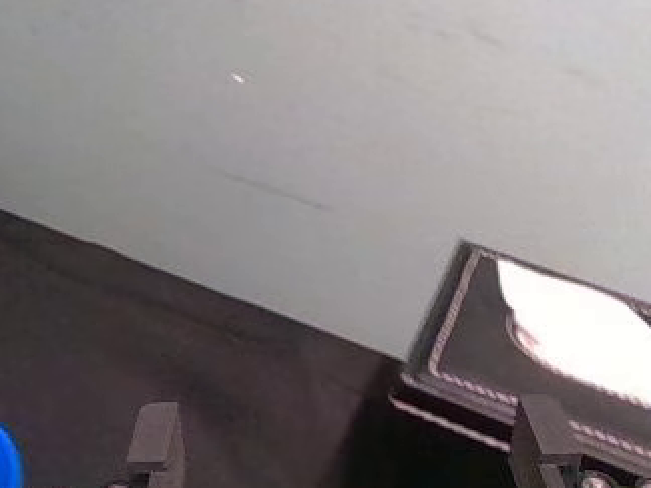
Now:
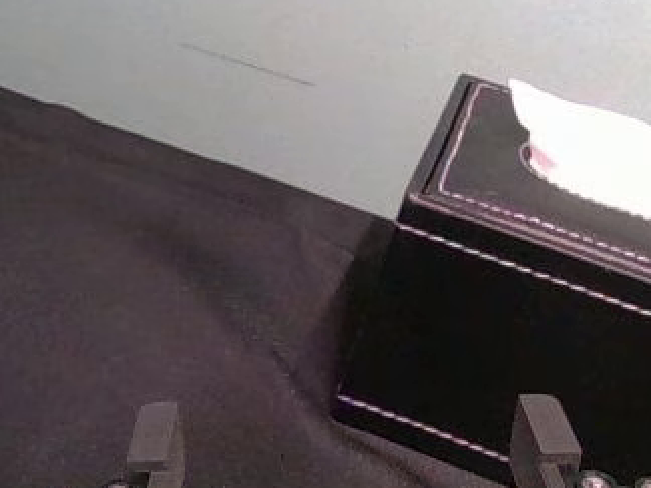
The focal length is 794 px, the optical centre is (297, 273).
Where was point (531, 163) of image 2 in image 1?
[517, 338]
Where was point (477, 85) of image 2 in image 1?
[475, 252]
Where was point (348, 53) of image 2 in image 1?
[366, 182]
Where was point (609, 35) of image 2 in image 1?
[611, 174]
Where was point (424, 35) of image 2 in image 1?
[437, 168]
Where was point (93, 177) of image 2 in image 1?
[124, 318]
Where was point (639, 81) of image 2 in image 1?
[641, 217]
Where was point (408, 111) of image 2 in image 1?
[422, 237]
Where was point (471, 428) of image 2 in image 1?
out of view
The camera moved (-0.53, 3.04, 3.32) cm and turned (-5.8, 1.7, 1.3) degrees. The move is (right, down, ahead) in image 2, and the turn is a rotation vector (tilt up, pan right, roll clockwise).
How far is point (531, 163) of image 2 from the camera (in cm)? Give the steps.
Match in image 1: (517, 338)
Lens distortion: small
Without the rotation = (517, 338) rotated by (5.8, -1.7, -1.3) degrees = (492, 253)
Shift in y = 253 - 163 = 90 px
Pixels from centre = 253 - 273 = -20 px
Depth = (focal length * move down - pixels from centre * move ahead) / shift = (794 * 3.04 - (-20) * 3.32) / 90 = (2413.76 - (-66.4)) / 90 = 2480.16 / 90 = 27.6 cm
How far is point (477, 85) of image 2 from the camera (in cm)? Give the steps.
Match in image 1: (475, 252)
Lens distortion: small
Without the rotation = (475, 252) rotated by (5.8, -1.7, -1.3) degrees = (450, 168)
Shift in y = 168 - 85 = 83 px
Pixels from centre = 168 - 273 = -105 px
Depth = (focal length * move down - pixels from centre * move ahead) / shift = (794 * 3.04 - (-105) * 3.32) / 83 = (2413.76 - (-348.6)) / 83 = 2762.36 / 83 = 33.3 cm
